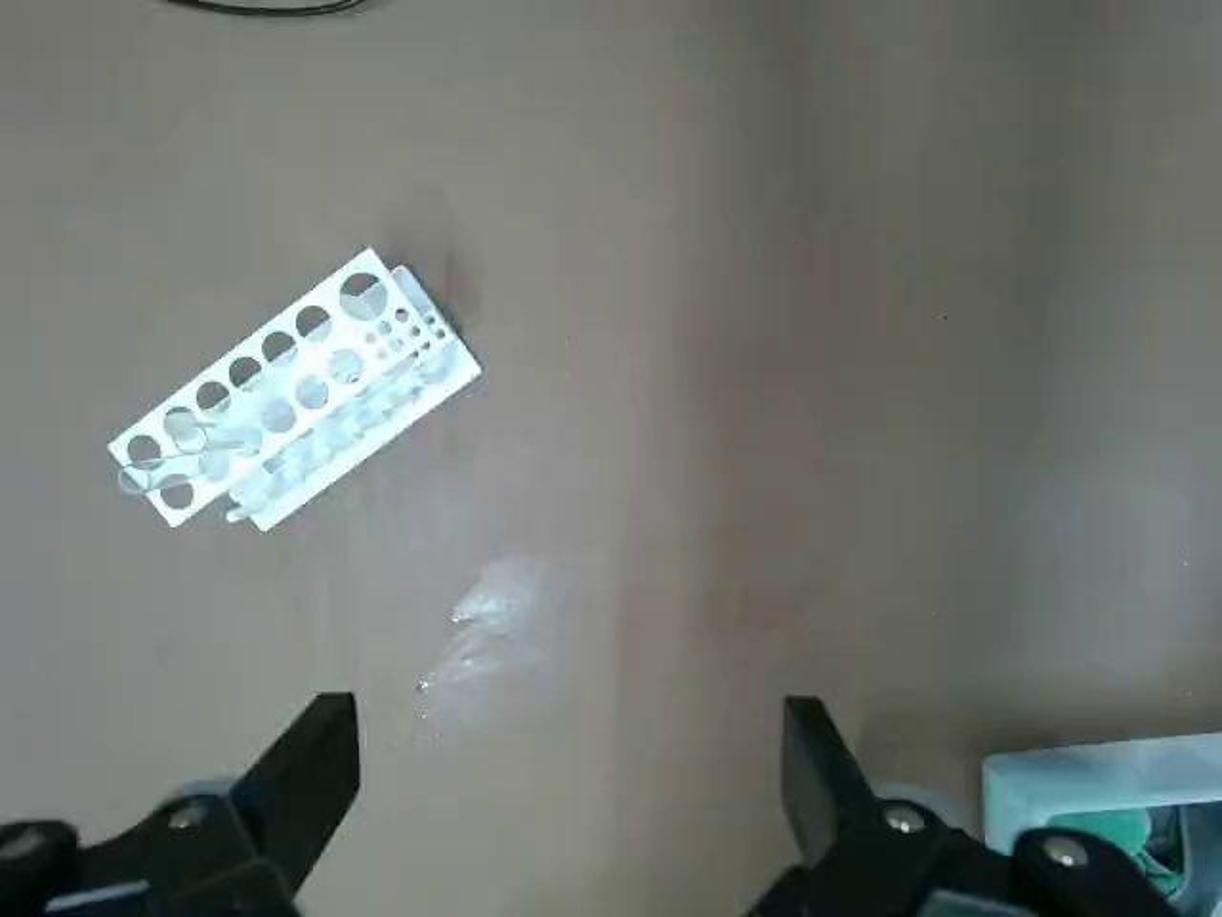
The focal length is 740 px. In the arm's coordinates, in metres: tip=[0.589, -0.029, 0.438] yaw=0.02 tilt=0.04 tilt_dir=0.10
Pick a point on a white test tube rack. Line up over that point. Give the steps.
White test tube rack: pixel (285, 413)
Spot straight below the gripper: (593, 464)
Offset right in the picture ≈ -0.202 m
Offset up in the picture ≈ 0.047 m
Picture right, in the arm's axes = (cos(yaw), sin(yaw)) = (cos(0.02), sin(0.02)) = (1.000, 0.020)
Picture up, in the arm's axes = (-sin(yaw), cos(yaw)) = (-0.020, 1.000)
Move = offset right × picture right + offset up × picture up = -0.202 × (1.000, 0.020) + 0.047 × (-0.020, 1.000) = (-0.203, 0.043) m
Target = tip + move = (0.589, -0.029) + (-0.203, 0.043) = (0.386, 0.014) m
Distance to move = √((-0.203)² + 0.043²) = 0.208 m
Already lined up (within 0.02 m)? 0.208 ≥ 0.02, so no
